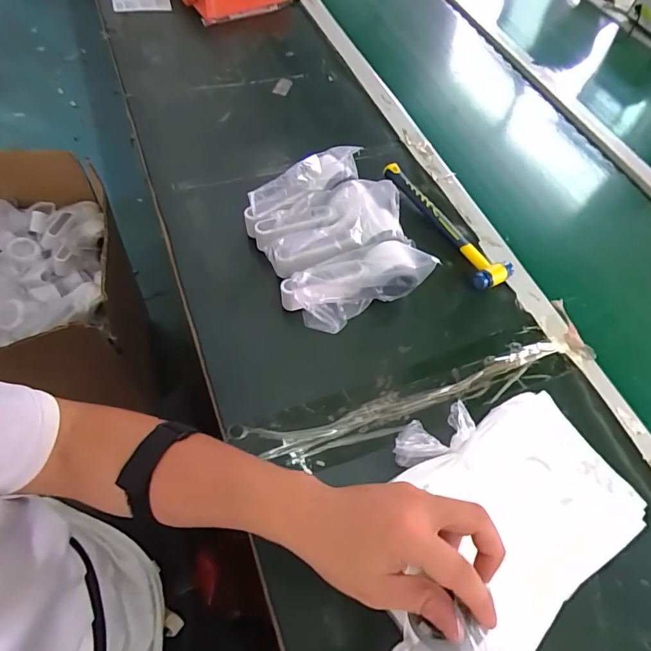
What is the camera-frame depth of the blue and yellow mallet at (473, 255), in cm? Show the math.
Edges: (383, 172), (506, 280)
Real span across the view ≈ 23.3 cm
Span in pixels = √((506 - 383)² + (280 - 172)²) = 164 px
Focal length ≈ 460 px
Depth = focal length × real span / span in pixels = 460 × 23.3 / 164 = 65.4 cm
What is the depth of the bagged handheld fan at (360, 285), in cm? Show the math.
Edges: (285, 309), (423, 252)
Real span across the view ≈ 18.0 cm
Span in pixels = √((423 - 285)² + (309 - 252)²) = 149 px
Depth = focal length × real span / span in pixels = 460 × 18.0 / 149 = 55.6 cm
